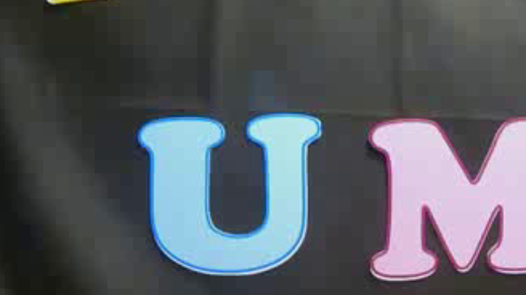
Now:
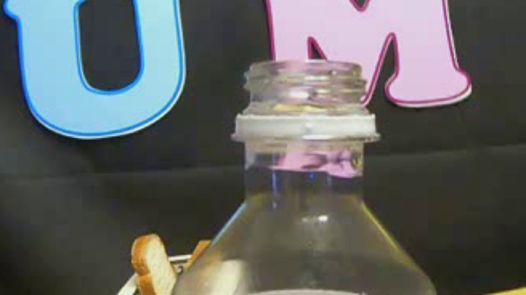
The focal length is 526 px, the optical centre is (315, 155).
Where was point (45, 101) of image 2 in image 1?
[171, 234]
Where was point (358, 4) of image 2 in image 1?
[471, 176]
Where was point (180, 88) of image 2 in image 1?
[300, 241]
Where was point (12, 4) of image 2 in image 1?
[146, 135]
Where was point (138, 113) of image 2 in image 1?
[258, 258]
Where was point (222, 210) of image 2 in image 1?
out of view
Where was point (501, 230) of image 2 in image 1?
out of view
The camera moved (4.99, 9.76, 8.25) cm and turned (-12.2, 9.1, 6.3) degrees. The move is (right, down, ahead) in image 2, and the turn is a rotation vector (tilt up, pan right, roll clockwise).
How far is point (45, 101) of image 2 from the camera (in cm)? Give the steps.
In image 1: (171, 234)
Lens distortion: too large to triangulate
Depth ≈ 72.0 cm
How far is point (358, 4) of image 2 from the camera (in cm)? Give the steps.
In image 1: (471, 176)
Lens distortion: too large to triangulate
Depth ≈ 78.4 cm
